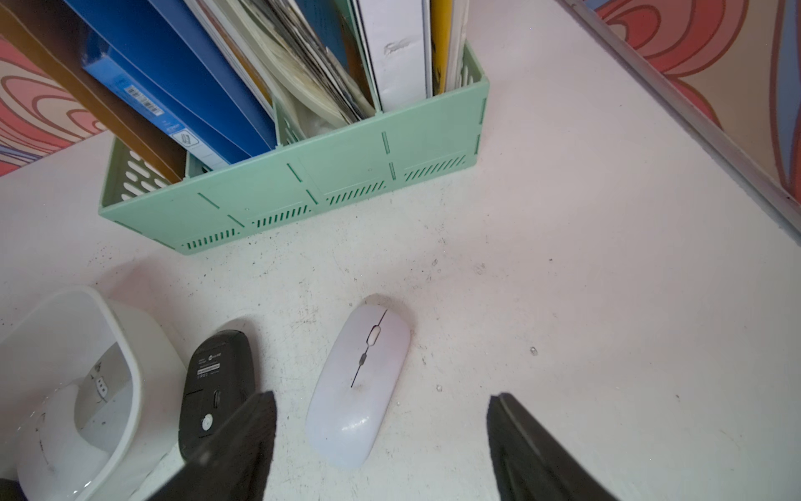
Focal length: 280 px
breadth of the white mouse at x=363, y=366	5.7 cm
the mint-green file organizer at x=399, y=148 depth estimate	24.1 cm
the white mouse at x=363, y=366 distance from lens	21.4 cm
